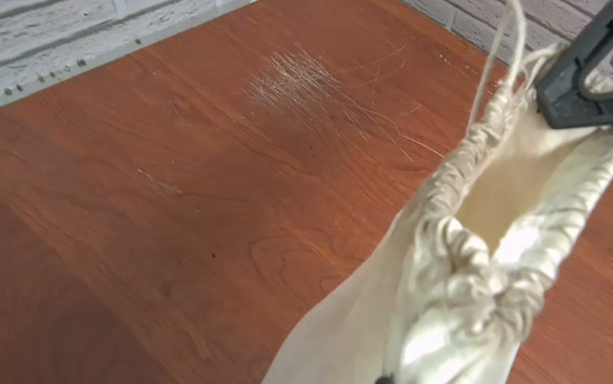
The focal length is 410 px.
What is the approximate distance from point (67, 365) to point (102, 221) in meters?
0.12

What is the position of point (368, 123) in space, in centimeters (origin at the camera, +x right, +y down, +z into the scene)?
(7.9, -8.0, 51.4)

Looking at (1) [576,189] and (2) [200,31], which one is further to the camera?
(2) [200,31]

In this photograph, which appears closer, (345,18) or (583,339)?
(583,339)

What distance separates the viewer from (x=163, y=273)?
40.6 cm

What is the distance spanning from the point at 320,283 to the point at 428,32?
0.43 metres

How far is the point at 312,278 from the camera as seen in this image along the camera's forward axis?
0.40 m

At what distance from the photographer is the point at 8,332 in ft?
1.25

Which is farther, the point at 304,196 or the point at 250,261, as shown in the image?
the point at 304,196

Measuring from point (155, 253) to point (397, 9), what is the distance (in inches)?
19.60

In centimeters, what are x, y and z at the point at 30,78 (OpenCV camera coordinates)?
(-30.1, -12.5, 55.0)

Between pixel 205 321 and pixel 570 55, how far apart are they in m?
0.34

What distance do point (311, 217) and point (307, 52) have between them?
251 millimetres

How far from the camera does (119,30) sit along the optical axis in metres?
0.58

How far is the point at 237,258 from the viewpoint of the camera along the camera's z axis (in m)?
0.41

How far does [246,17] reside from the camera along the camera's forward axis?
24.54 inches

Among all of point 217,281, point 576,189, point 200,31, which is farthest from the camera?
point 200,31

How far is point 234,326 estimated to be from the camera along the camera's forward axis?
380 millimetres

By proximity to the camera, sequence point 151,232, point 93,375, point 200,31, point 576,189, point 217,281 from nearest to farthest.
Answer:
point 576,189 < point 93,375 < point 217,281 < point 151,232 < point 200,31

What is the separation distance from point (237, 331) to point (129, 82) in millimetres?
314

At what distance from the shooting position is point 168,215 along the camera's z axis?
43.9cm

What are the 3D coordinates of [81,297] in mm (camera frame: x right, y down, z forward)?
(-173, 77, 397)

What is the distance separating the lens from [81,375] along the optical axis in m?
0.36
